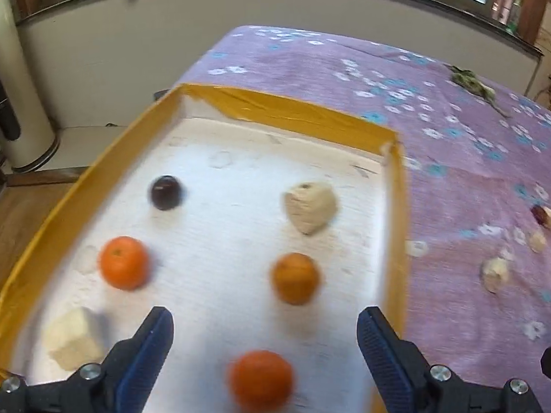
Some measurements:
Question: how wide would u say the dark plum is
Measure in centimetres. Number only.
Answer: 2.6

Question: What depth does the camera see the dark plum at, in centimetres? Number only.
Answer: 21.6

